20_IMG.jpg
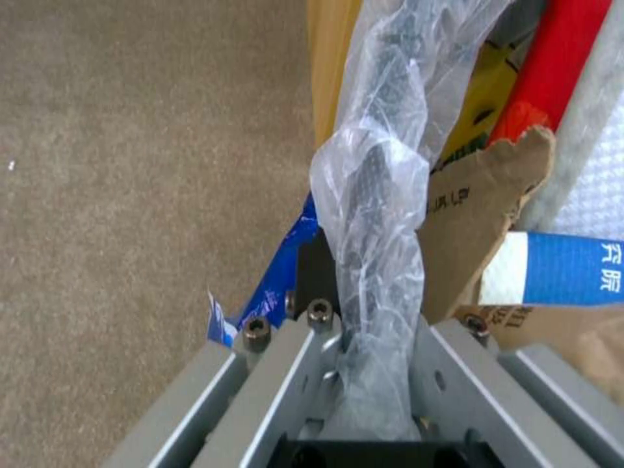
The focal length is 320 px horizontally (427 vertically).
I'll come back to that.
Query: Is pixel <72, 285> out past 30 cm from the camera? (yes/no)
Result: Yes
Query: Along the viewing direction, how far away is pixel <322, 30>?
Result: Somewhere near 52.1 cm.
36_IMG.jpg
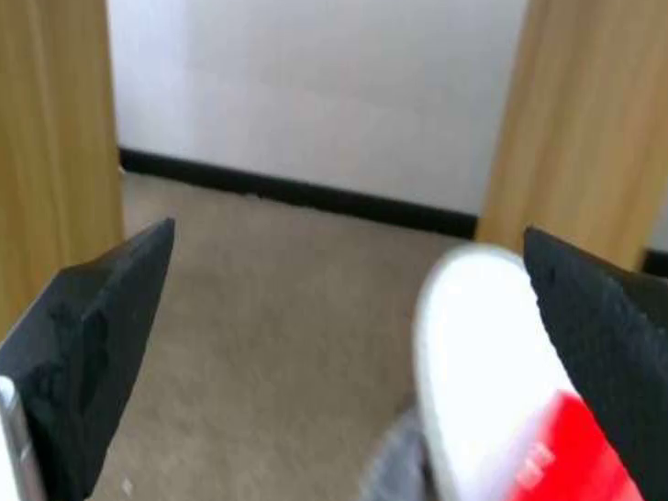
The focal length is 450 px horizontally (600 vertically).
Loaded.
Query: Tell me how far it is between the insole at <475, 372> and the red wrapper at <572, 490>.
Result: Best guess: 6.7 cm.
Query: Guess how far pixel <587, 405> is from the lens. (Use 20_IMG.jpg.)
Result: Approximately 6.8 cm.
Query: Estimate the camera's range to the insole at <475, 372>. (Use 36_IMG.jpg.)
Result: Its depth is about 27.3 cm.
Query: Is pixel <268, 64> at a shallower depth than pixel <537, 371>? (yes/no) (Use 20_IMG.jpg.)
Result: No
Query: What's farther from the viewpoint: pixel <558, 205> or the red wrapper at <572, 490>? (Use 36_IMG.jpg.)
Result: It's pixel <558, 205>.
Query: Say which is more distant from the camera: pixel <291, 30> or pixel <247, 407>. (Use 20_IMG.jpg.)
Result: It's pixel <291, 30>.
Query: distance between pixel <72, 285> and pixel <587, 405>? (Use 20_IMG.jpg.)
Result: 51.4 cm or so.
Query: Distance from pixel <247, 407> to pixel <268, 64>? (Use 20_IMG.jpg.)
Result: Roughly 58.4 cm in a straight line.
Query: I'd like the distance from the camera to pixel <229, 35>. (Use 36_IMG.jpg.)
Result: About 97.4 cm from the camera.
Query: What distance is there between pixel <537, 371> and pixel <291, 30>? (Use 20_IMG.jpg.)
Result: Straight line: 64.1 cm.
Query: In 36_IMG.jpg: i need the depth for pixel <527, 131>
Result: 58.1 cm or so.
